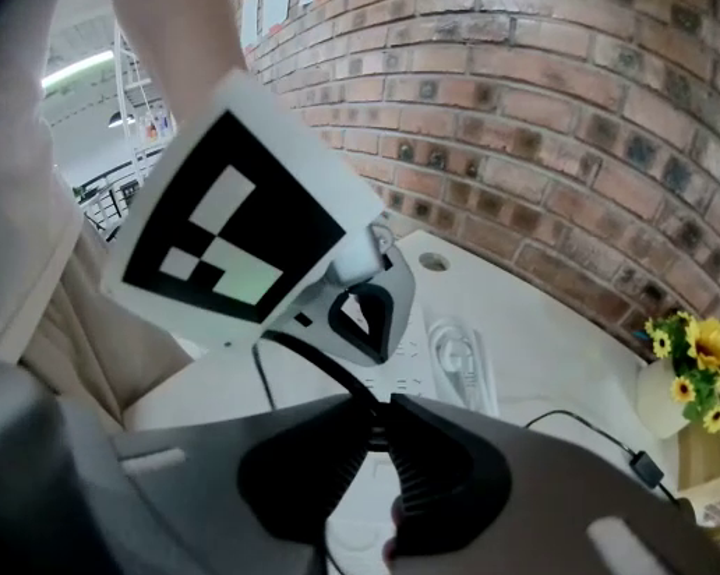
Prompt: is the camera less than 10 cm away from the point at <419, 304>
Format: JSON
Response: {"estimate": false}

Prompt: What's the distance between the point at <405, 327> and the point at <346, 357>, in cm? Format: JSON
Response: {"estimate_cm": 5.4}

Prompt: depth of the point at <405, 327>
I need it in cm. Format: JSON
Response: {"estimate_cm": 16.7}

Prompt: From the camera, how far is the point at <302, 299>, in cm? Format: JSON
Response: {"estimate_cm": 13.4}

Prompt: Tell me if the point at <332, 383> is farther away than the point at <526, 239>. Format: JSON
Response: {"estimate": false}

